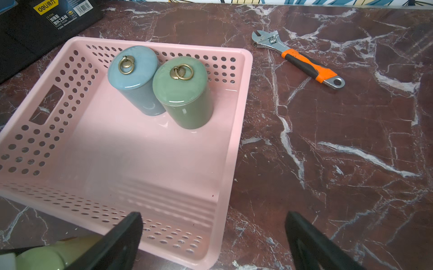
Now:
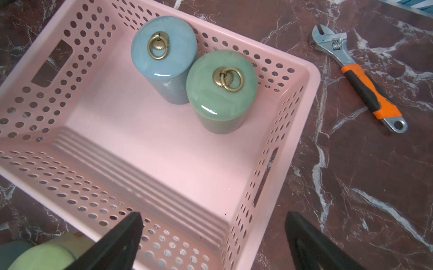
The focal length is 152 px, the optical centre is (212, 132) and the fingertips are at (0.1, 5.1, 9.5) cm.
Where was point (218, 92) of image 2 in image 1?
[176, 84]
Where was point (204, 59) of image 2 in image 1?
[163, 66]
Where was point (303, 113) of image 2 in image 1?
[244, 85]
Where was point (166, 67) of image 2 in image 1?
[135, 78]
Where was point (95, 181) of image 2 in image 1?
[92, 198]
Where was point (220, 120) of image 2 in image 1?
[183, 105]
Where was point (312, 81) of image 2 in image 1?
[246, 60]
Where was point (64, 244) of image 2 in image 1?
[56, 249]
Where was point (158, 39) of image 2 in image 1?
[125, 60]
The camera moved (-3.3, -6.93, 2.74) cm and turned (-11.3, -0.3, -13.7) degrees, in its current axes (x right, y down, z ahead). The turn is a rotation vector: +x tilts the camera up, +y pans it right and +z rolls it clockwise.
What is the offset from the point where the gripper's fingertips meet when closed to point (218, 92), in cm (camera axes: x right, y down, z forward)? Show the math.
Match in image 1: (176, 84)
Lens distortion: small
Corrected for the turn = (176, 84) rotated by (11.3, 0.3, 13.7) degrees = (191, 41)
Parallax in y = 41 - 92 = -51 px
Pixels from centre = 41 - 132 = -91 px
Depth = (focal length × move down - pixels from centre × move ahead) / parallax = (152 × (-6.93) - (-91) × 2.74) / (-51) = (-1053.36 - (-249.34)) / (-51) = -804.02 / (-51) = 15.8 cm
Right of the camera ≈ 0.6 cm
Down from the camera ≈ -3.9 cm
From the fingertips = (right, down, depth) - fingertips = (0.6, -3.9, 15.8) - (0.1, 5.1, 9.5) = (0.5, -9.0, 6.3) cm
Would closing now pinch that exact spot? no
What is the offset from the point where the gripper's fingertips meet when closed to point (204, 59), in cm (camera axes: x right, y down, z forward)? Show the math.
Match in image 1: (163, 66)
Lens distortion: small
Corrected for the turn = (163, 66) rotated by (11.3, 0.3, 13.7) degrees = (181, 15)
Parallax in y = 15 - 59 = -44 px
Pixels from centre = 15 - 132 = -117 px
Depth = (focal length × move down - pixels from centre × move ahead) / parallax = (152 × (-6.93) - (-117) × 2.74) / (-44) = (-1053.36 - (-320.58)) / (-44) = -732.78 / (-44) = 16.7 cm
Right of the camera ≈ -0.9 cm
Down from the camera ≈ -7.5 cm
From the fingertips = (right, down, depth) - fingertips = (-0.9, -7.5, 16.7) - (0.1, 5.1, 9.5) = (-1.0, -12.6, 7.2) cm
Would closing now pinch that exact spot? no
